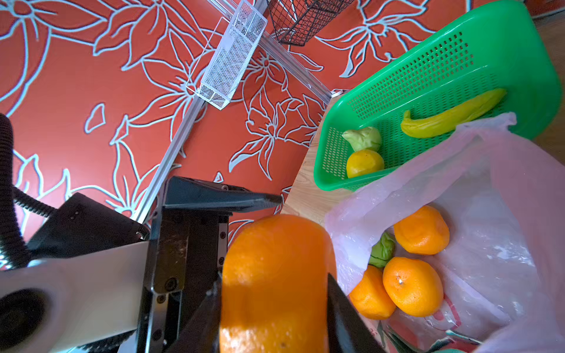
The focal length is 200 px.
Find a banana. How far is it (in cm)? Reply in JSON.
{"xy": [452, 115], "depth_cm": 34.6}
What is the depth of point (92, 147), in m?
0.542
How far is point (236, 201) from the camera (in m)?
0.109
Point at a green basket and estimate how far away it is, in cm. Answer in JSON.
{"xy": [443, 58], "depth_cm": 38.4}
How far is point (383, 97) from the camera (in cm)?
49.1
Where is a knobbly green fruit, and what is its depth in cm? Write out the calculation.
Pixel: (363, 137)
Endpoints: (345, 139), (381, 139)
Apparent size = 381 - 345 = 36 px
Actual size: about 8.1 cm
Distance = focal length * actual size / apparent size = 200 * 8.1 / 36 = 45.0 cm
